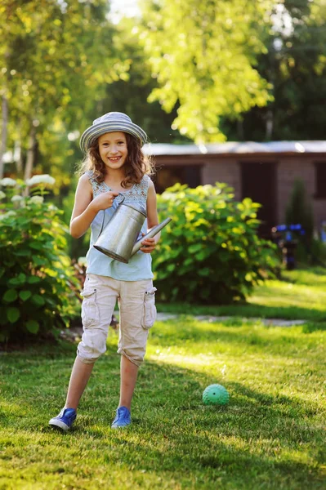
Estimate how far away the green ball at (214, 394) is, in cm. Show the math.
Edge pixels: (202, 394), (229, 394)
Actual size ≈ 14.7 cm
Size in the image = 229 − 202 = 27 px
Focal length ≈ 750 px
Distance from the camera = focal length × actual size ÷ size in the image = 750 × 14.7 ÷ 27 = 408.3 cm
